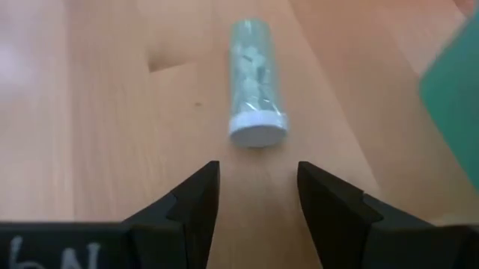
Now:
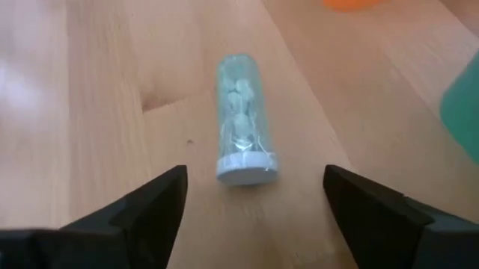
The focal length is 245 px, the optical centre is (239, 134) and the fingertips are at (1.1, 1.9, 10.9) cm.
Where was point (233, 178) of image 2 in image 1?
[246, 136]
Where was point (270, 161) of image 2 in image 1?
[281, 119]
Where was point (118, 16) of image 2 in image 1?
out of view
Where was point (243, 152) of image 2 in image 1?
[256, 111]
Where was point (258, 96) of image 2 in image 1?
[270, 61]
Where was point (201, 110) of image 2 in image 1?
[209, 76]
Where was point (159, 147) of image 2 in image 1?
[167, 108]
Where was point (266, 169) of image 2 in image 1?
[279, 126]
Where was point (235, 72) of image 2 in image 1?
[247, 39]
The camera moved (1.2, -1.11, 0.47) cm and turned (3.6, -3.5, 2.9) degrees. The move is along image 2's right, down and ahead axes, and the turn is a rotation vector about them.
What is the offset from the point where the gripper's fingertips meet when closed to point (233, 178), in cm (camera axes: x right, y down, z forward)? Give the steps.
Match in image 1: (246, 136)
Lens distortion: small
Corrected for the turn = (246, 136) rotated by (-3.6, 3.5, -2.9) degrees = (262, 151)
Disparity in x = 262 - 233 = 29 px
Pixels from centre = 262 - 239 = 23 px
Depth = (focal length * move right - pixels from centre * move ahead) / disparity = (245 * 1.2 - 23 * 0.47) / 29 = (294 - 10.81) / 29 = 283.19 / 29 = 9.8 cm
Right of the camera = (x - centre x) * depth / focal length = (233 - 239) * 9.8 / 245 = -0.2 cm
Down from the camera = (y - centre y) * depth / focal length = (178 - 134) * 9.8 / 245 = 1.8 cm
From the fingertips = (right, down, depth) - fingertips = (-0.2, 1.8, 9.8) - (1.1, 1.9, 10.9) = (-1.3, -0.1, -1.1) cm
Between the fingers? yes
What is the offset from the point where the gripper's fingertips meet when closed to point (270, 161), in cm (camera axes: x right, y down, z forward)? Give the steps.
Match in image 1: (281, 119)
Lens distortion: small
Corrected for the turn = (281, 119) rotated by (-3.6, 3.5, -2.9) degrees = (296, 132)
Disparity in y = 132 - 161 = -29 px
Pixels from centre = 132 - 134 = -2 px
Depth = (focal length * move down - pixels from centre * move ahead) / disparity = (245 * (-1.11) - (-2) * 0.47) / (-29) = (-271.95 - (-0.94)) / (-29) = -271.01 / (-29) = 9.3 cm
Right of the camera = (x - centre x) * depth / focal length = (270 - 239) * 9.3 / 245 = 1.2 cm
Down from the camera = (y - centre y) * depth / focal length = (161 - 134) * 9.3 / 245 = 1.0 cm
From the fingertips = (right, down, depth) - fingertips = (1.2, 1.0, 9.3) - (1.1, 1.9, 10.9) = (0.1, -0.9, -1.6) cm
Between the fingers? maybe
